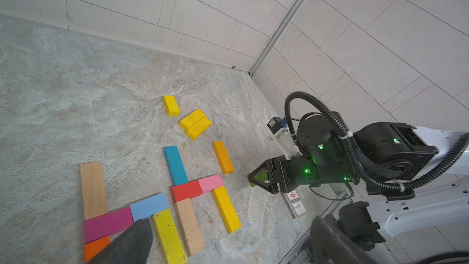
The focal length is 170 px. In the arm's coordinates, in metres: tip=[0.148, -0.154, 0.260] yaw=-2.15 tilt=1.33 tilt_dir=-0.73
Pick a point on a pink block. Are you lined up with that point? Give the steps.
Pink block: at (108, 224)
Going straight down, the gripper lands: below the picture
Gap right in the picture ~ -0.073 m
Gap up in the picture ~ 0.062 m
Picture right, in the arm's axes = (cos(yaw), sin(yaw)) = (cos(-2.15), sin(-2.15)) = (-0.547, -0.837)
Picture up, in the arm's axes = (-sin(yaw), cos(yaw)) = (0.837, -0.547)
Move = gap right * picture right + gap up * picture up = -0.073 * (-0.547, -0.837) + 0.062 * (0.837, -0.547) = (0.092, 0.027) m
New position = tip + move = (0.148, -0.154) + (0.092, 0.027) = (0.240, -0.127) m
Distance to move = sqrt(0.092**2 + 0.027**2) = 0.096 m
Lined up (within 0.02 m)? 0.096 >= 0.02, so no
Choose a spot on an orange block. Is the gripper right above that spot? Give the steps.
Orange block: at (94, 247)
Going straight down, the gripper lands: below the picture
Gap right in the picture ~ -0.077 m
Gap up in the picture ~ 0.035 m
Picture right, in the arm's axes = (cos(yaw), sin(yaw)) = (cos(-2.15), sin(-2.15)) = (-0.547, -0.837)
Picture up, in the arm's axes = (-sin(yaw), cos(yaw)) = (0.837, -0.547)
Move = gap right * picture right + gap up * picture up = -0.077 * (-0.547, -0.837) + 0.035 * (0.837, -0.547) = (0.071, 0.045) m
New position = tip + move = (0.148, -0.154) + (0.071, 0.045) = (0.219, -0.109) m
Distance to move = sqrt(0.071**2 + 0.045**2) = 0.084 m
Lined up (within 0.02 m)? 0.084 >= 0.02, so no
